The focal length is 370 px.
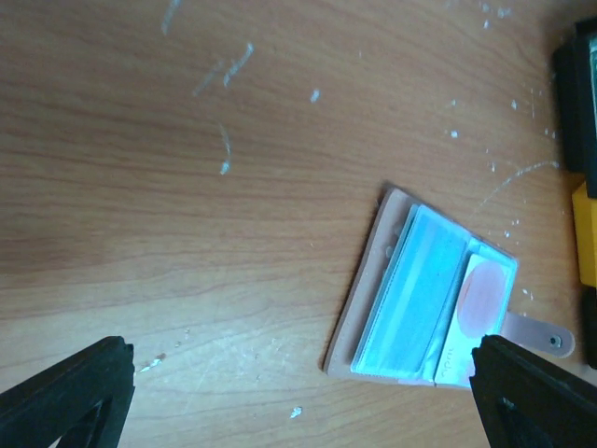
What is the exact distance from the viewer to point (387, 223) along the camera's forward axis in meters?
0.193

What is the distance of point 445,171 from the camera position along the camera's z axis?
0.728 ft

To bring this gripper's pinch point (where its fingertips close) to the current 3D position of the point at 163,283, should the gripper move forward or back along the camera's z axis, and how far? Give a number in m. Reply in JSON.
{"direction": "forward", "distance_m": 0.046}

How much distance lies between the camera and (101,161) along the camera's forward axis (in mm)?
124

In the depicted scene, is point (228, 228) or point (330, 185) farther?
point (330, 185)

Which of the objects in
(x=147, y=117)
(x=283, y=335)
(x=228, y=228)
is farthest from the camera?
(x=283, y=335)

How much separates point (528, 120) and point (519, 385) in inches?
9.83

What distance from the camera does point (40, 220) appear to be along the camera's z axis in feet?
0.384

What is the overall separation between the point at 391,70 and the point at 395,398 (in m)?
0.193

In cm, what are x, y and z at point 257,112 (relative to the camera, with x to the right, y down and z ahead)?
(-1.6, -4.7, 15.2)

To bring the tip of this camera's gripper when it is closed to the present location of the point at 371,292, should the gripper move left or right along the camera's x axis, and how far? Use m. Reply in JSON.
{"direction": "right", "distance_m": 0.039}

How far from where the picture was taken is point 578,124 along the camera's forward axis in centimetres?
27.0

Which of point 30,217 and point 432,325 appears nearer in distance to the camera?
point 30,217

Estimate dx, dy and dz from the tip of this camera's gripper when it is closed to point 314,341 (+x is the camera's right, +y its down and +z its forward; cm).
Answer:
(0.8, 2.4, 9.1)

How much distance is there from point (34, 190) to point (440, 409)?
0.274 metres

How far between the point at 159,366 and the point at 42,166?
0.085 meters

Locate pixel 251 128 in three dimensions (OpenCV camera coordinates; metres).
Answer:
(-0.018, -0.040, 0.151)

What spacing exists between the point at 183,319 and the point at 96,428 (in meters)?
0.066

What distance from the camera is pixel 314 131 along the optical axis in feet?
0.551

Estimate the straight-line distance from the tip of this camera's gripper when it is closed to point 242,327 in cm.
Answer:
7.3

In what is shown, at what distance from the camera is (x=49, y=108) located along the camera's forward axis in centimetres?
11.4

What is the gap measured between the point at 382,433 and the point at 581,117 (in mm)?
261

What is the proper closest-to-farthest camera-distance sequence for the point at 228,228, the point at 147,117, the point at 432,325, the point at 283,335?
the point at 147,117
the point at 228,228
the point at 283,335
the point at 432,325

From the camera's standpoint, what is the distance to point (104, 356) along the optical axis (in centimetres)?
8.4

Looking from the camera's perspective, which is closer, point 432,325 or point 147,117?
point 147,117

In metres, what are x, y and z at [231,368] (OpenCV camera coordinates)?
(-0.029, 0.064, 0.163)

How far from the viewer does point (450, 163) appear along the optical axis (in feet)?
0.732
